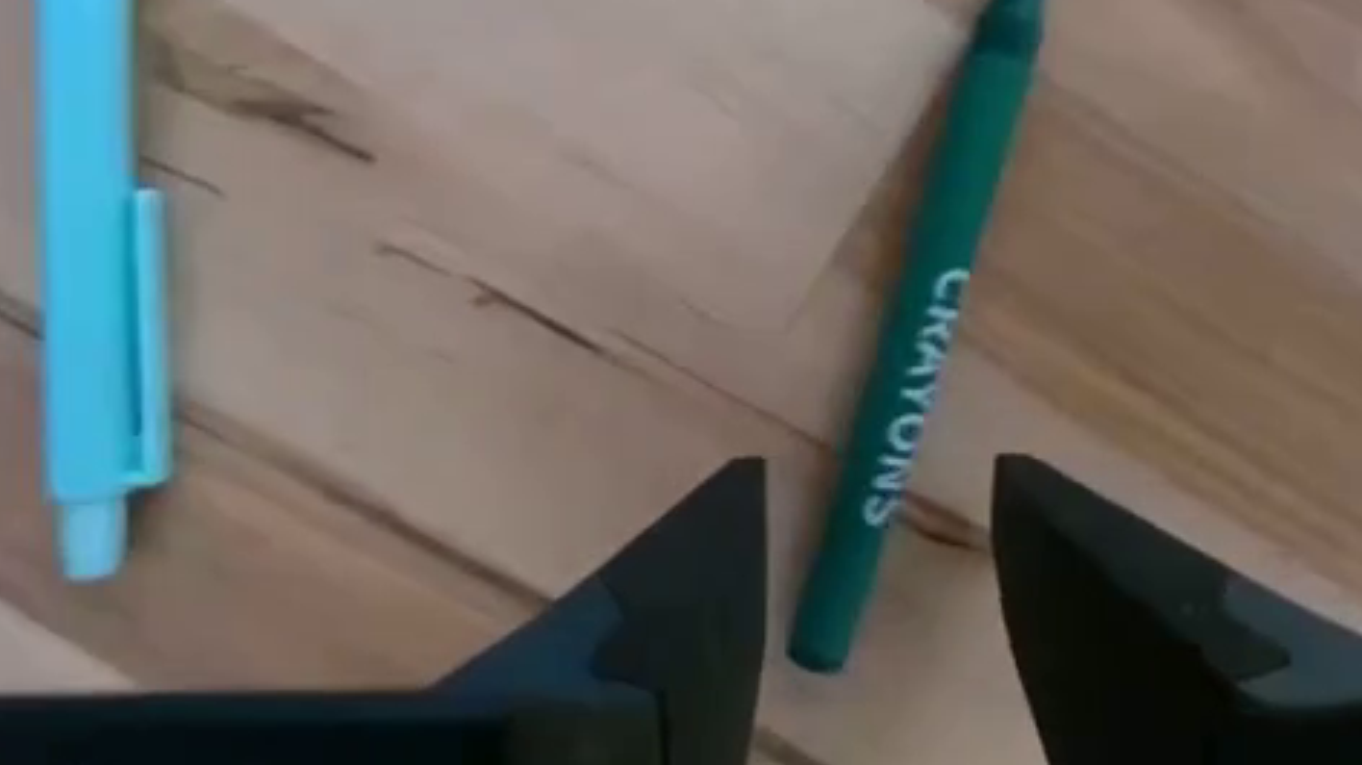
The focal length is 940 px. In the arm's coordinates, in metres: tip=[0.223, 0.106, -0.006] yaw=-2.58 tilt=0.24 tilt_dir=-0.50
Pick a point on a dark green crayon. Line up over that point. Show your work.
Dark green crayon: at (916, 318)
Spot straight below the gripper: (892, 482)
Gap right in the picture: about 0.003 m
Gap up in the picture: about 0.019 m
Picture right, in the arm's axes = (cos(yaw), sin(yaw)) = (cos(-2.58), sin(-2.58)) = (-0.846, -0.533)
Picture up, in the arm's axes = (-sin(yaw), cos(yaw)) = (0.533, -0.846)
Move = gap right * picture right + gap up * picture up = 0.003 * (-0.846, -0.533) + 0.019 * (0.533, -0.846) = (0.008, -0.018) m
New position = tip + move = (0.223, 0.106) + (0.008, -0.018) = (0.231, 0.088) m
Distance to move = sqrt(0.008^2 + (-0.018)^2) = 0.01970 m
Already lined up (within 0.02 m)? 0.01970 < 0.02, so yes
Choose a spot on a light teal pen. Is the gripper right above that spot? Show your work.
Light teal pen: at (85, 189)
Spot straight below the gripper: (892, 482)
Gap right in the picture: about -0.099 m
Gap up in the picture: about 0.035 m
Picture right, in the arm's axes = (cos(yaw), sin(yaw)) = (cos(-2.58), sin(-2.58)) = (-0.846, -0.533)
Picture up, in the arm's axes = (-sin(yaw), cos(yaw)) = (0.533, -0.846)
Move = gap right * picture right + gap up * picture up = -0.099 * (-0.846, -0.533) + 0.035 * (0.533, -0.846) = (0.102, 0.023) m
New position = tip + move = (0.223, 0.106) + (0.102, 0.023) = (0.325, 0.129) m
Distance to move = sqrt(0.102^2 + 0.023^2) = 0.105 m
Lined up (within 0.02 m)? 0.105 >= 0.02, so no
